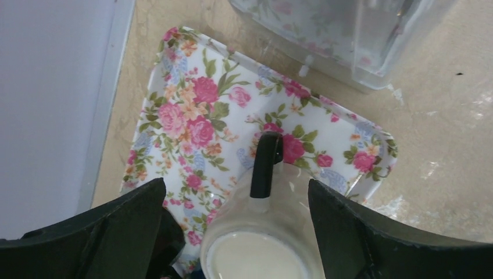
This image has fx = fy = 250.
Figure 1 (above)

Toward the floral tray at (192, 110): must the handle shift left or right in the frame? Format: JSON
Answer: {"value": "left"}
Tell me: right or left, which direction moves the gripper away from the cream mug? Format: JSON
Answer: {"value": "left"}
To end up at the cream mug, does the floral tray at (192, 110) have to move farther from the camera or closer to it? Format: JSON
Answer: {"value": "closer"}
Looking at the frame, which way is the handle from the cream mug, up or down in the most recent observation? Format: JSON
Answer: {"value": "up"}
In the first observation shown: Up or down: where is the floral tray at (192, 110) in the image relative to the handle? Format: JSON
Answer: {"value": "up"}
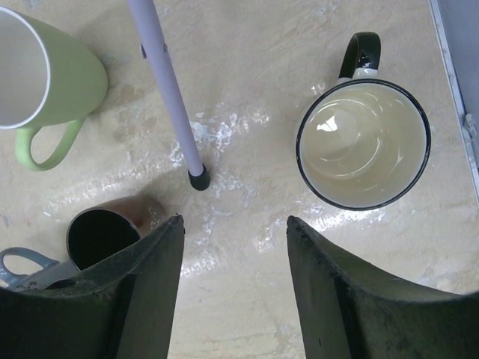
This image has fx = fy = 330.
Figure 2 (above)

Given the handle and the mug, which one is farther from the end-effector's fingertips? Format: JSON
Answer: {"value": "mug"}
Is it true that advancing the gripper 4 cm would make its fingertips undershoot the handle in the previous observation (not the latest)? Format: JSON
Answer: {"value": false}
